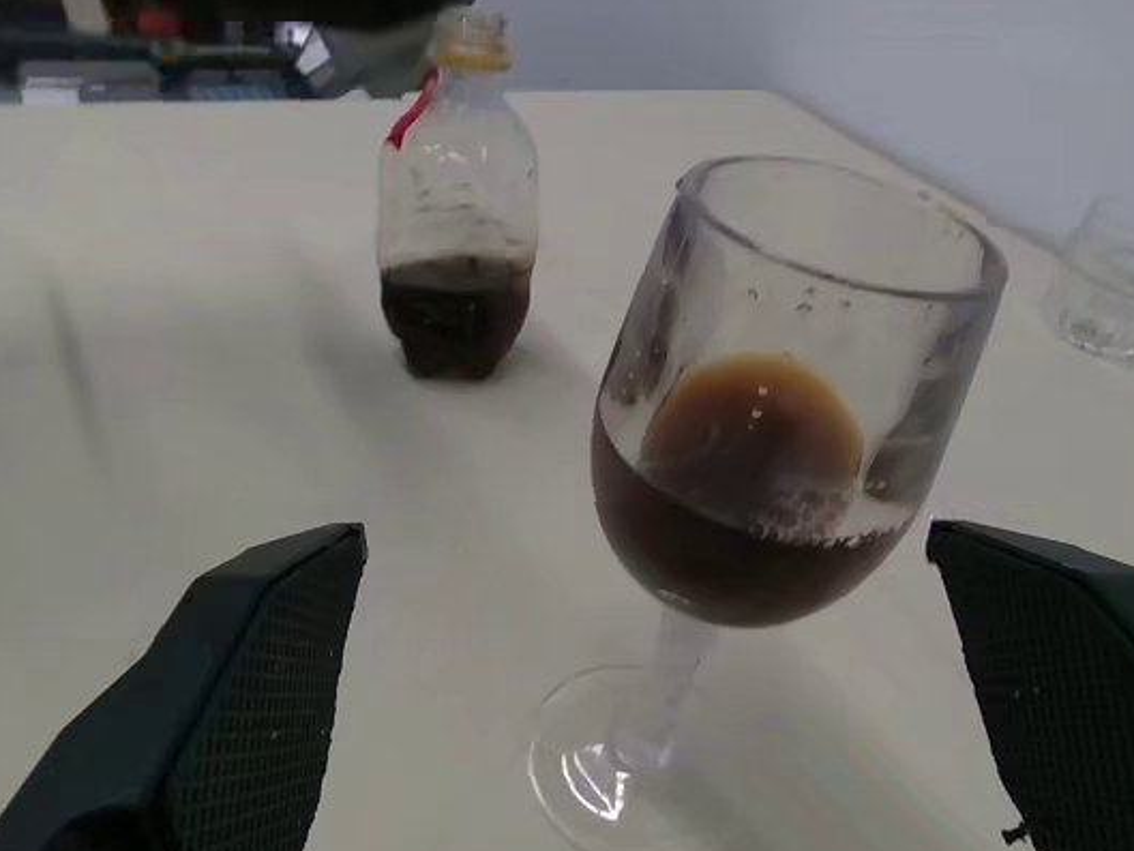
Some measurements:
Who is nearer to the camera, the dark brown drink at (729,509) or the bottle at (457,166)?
dark brown drink
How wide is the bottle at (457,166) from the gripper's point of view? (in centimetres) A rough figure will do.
7
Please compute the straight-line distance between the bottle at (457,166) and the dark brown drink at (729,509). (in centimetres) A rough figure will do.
25
